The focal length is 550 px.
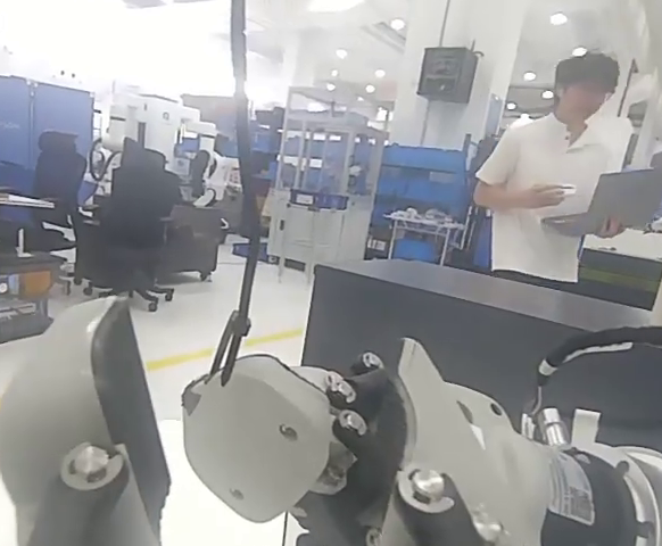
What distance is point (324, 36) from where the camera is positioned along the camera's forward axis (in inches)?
327.30

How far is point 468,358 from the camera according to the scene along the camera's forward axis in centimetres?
88.5

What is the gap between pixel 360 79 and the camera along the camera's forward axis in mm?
8366

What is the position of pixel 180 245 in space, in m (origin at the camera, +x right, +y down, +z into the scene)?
(-1.240, -0.235, 4.488)

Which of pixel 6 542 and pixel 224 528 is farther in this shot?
pixel 224 528

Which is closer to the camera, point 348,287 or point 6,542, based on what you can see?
point 6,542

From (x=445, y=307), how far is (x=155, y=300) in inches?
133.98

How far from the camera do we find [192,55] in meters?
8.093

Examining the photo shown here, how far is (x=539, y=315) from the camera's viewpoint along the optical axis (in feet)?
2.748

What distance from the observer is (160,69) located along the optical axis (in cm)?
795.2

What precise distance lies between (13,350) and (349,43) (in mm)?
6932

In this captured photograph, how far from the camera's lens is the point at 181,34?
317.26 inches

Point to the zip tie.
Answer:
[239,134]

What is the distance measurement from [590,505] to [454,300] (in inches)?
28.17

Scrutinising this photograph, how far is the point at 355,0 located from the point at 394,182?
9.494ft

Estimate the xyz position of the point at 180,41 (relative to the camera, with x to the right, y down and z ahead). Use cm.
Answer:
(-214.7, -327.5, 805.2)

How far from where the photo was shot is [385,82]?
838.2cm
